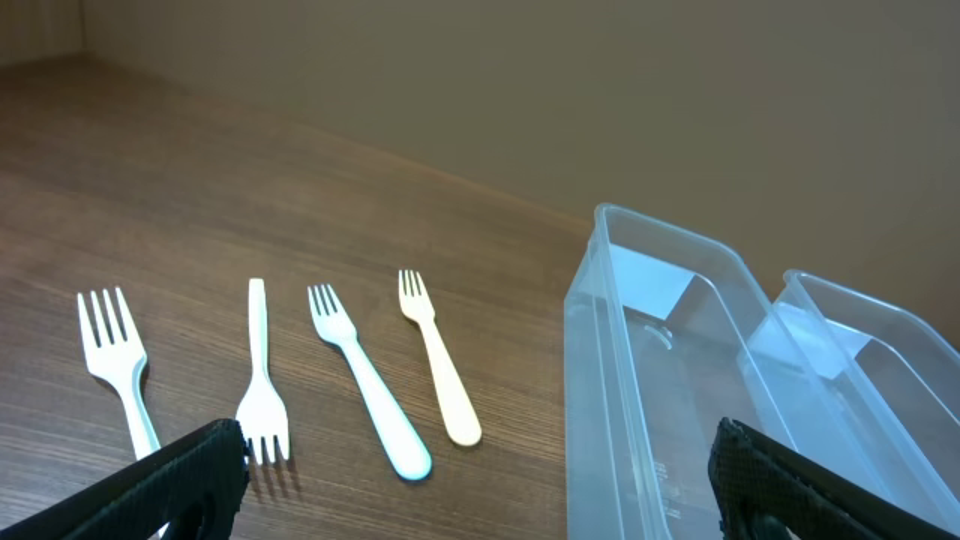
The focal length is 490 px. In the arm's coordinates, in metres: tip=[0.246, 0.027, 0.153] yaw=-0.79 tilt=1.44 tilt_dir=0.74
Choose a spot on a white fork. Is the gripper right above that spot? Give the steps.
White fork: pixel (408, 455)
Where the gripper would land: below the picture
Gap right in the picture ≈ 0.007 m
Gap up in the picture ≈ 0.108 m
Picture right, in the arm's axes = (cos(yaw), sin(yaw)) = (cos(-0.79), sin(-0.79)) = (0.704, -0.710)
Picture up, in the arm's axes = (-sin(yaw), cos(yaw)) = (0.710, 0.704)
Move = gap right × picture right + gap up × picture up = 0.007 × (0.704, -0.710) + 0.108 × (0.710, 0.704) = (0.082, 0.071) m
New position = tip + move = (0.246, 0.027) + (0.082, 0.071) = (0.328, 0.098) m
Distance to move = √(0.082² + 0.071²) = 0.108 m
Lined up (within 0.02 m)? 0.108 ≥ 0.02, so no
